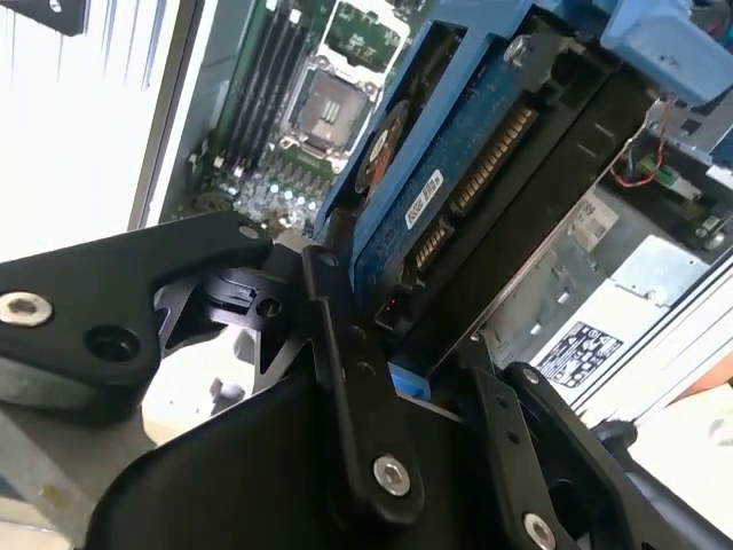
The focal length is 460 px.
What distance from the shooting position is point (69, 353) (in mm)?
62

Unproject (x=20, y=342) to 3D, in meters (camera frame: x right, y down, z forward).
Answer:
(-0.046, 0.009, 0.060)

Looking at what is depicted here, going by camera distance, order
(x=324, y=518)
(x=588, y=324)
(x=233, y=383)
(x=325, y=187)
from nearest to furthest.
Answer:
(x=324, y=518), (x=588, y=324), (x=325, y=187), (x=233, y=383)

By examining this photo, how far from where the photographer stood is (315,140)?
0.44m

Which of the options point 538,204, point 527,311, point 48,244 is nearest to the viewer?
point 538,204

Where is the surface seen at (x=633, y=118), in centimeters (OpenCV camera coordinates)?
(4.9, -2.8, 8.2)

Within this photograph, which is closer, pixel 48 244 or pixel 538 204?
pixel 538 204

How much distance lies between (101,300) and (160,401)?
2.257 ft

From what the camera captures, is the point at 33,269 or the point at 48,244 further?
the point at 48,244

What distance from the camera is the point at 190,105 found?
0.969 ft

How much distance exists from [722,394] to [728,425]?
0.05m

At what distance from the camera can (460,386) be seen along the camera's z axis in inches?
4.12

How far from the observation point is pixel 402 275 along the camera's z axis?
0.347 ft

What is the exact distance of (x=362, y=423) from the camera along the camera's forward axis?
72mm

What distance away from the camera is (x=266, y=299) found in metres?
0.11

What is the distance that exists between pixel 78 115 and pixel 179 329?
1.547ft

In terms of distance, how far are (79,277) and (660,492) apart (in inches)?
30.68

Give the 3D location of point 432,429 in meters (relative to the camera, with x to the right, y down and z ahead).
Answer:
(0.013, 0.031, 0.089)

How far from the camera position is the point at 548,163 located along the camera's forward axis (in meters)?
0.09

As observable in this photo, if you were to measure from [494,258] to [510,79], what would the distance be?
0.04m

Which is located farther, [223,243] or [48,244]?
[48,244]

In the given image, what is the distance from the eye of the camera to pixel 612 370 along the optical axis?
0.40 metres
